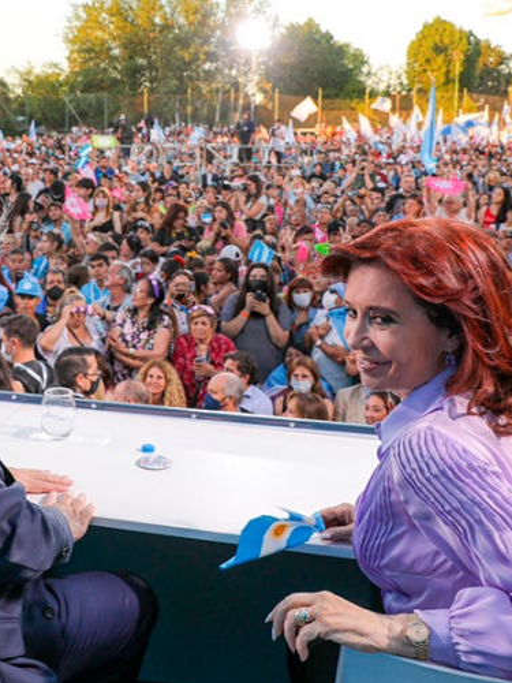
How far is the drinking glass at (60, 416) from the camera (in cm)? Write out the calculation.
Opposite edges: (58, 386), (58, 440)
Actual size ≈ 15.0 cm
Size in pixels = 440 − 386 = 54 px
Focal length ≈ 960 px
Depth = focal length × actual size ÷ size in pixels = 960 × 15.0 ÷ 54 = 266.7 cm
